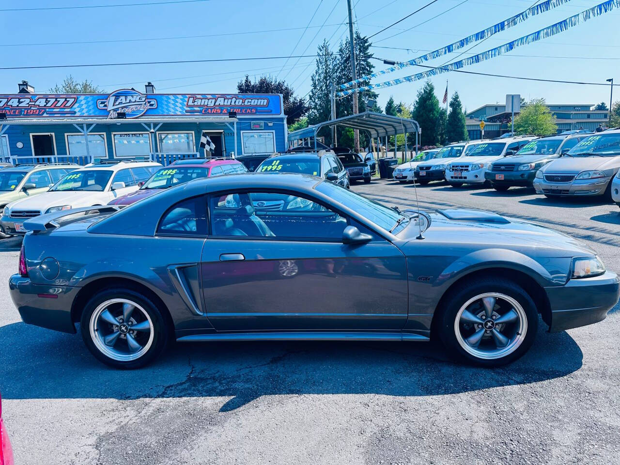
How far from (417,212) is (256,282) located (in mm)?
1940

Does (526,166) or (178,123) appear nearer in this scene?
(526,166)

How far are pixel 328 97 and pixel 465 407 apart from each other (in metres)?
59.7

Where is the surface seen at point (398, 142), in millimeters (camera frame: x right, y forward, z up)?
(12674, 67375, 12881)

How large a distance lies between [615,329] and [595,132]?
12921mm

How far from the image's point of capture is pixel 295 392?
3361 mm

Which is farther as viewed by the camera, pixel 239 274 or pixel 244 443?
pixel 239 274

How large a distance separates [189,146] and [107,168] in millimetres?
16023

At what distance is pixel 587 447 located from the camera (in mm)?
2625

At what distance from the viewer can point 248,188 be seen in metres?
3.82

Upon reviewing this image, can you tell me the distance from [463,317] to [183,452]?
215 centimetres

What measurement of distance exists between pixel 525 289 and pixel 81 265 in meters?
3.46

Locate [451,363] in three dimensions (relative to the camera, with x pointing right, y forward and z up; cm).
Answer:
(111, 371, -102)

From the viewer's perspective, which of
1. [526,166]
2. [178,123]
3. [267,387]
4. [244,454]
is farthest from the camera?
[178,123]

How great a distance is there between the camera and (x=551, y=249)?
11.7 ft

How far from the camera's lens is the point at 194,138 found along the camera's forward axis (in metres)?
26.1

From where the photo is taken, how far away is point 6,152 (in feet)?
80.9

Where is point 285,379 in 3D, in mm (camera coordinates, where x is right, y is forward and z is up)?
(-184, 3555, -1106)

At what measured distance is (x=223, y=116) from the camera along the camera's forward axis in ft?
83.8

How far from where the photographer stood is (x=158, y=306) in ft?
12.3

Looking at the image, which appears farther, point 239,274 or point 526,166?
point 526,166

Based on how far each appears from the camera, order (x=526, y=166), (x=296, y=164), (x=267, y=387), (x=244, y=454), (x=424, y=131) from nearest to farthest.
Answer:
1. (x=244, y=454)
2. (x=267, y=387)
3. (x=296, y=164)
4. (x=526, y=166)
5. (x=424, y=131)

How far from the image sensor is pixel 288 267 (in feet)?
11.7
